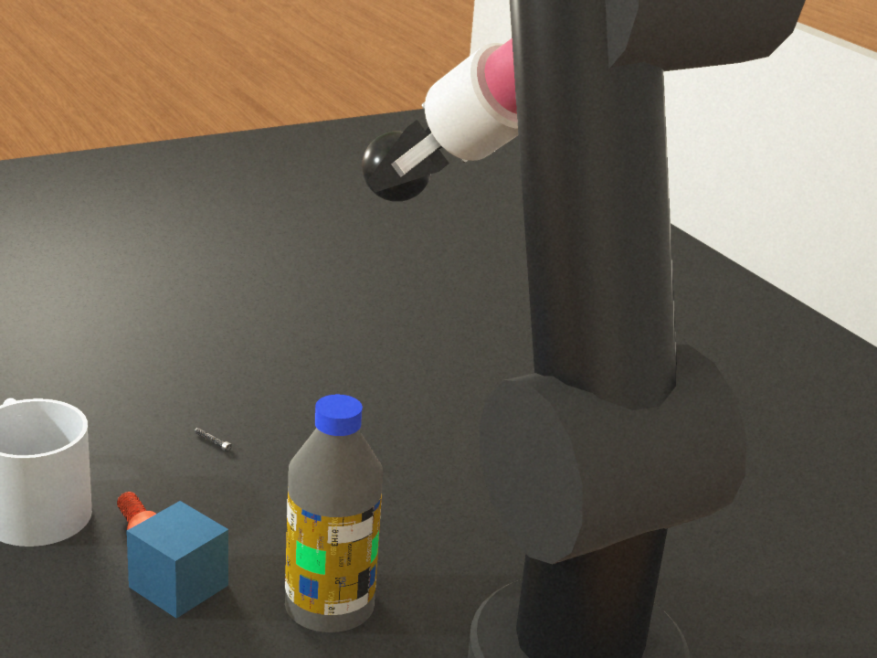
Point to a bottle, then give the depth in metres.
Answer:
(332, 522), 0.893 metres

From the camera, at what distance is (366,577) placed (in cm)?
92.9

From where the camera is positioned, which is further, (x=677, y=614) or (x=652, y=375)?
(x=677, y=614)

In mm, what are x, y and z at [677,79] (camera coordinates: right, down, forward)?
(270, -282, 1555)

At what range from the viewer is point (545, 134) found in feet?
2.485

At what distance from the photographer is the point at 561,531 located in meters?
0.780

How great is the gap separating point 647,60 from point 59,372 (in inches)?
26.38

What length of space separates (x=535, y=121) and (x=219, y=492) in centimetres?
45.1

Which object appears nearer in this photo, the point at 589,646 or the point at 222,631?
the point at 589,646

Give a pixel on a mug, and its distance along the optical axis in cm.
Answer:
(43, 482), 97.2 cm

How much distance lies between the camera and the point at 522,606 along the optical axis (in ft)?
2.887

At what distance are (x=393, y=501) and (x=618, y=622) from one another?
28.0cm

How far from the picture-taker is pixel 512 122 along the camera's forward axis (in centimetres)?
88.2

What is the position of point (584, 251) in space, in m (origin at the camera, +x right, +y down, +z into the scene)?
(0.081, -0.043, 0.762)

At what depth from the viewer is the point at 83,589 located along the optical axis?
0.957 m

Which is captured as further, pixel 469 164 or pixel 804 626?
pixel 469 164

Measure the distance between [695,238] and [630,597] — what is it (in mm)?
808

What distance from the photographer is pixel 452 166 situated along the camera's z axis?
1.720 meters

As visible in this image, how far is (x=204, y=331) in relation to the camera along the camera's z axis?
1.297 metres
